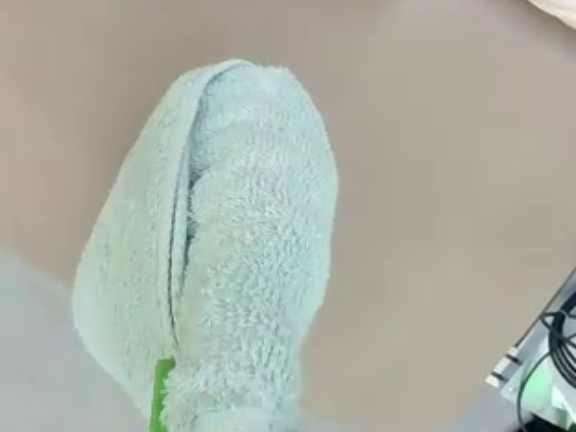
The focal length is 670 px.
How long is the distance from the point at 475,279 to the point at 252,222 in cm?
49.0

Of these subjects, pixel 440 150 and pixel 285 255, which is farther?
pixel 440 150

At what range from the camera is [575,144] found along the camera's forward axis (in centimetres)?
56.4

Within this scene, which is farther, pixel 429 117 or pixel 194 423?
pixel 429 117

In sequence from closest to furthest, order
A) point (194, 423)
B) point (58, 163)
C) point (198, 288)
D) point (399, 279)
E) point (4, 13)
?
point (194, 423), point (198, 288), point (4, 13), point (58, 163), point (399, 279)

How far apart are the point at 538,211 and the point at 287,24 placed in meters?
0.279

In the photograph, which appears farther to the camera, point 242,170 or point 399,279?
point 399,279

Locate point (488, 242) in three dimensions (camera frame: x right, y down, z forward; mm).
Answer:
(184, 24, 596)

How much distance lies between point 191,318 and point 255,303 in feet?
0.046

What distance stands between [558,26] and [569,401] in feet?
1.475

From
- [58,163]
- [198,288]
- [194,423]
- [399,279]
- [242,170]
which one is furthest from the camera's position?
[399,279]

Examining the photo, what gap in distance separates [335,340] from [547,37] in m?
0.336

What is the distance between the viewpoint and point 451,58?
538 millimetres

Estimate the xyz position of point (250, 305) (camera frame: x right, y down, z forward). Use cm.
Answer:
(-0.8, 1.9, 14.1)

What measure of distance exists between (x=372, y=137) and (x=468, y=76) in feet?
0.320

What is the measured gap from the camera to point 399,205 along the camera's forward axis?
22.91 inches

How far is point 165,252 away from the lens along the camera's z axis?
15.6 centimetres

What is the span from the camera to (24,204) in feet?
1.887

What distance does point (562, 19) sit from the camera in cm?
49.1

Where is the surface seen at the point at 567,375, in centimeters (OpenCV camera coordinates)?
(28.9, 15.9, 63.1)

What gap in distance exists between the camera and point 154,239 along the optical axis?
15.9 centimetres

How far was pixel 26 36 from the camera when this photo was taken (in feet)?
1.715

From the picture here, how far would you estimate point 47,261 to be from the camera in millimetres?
596
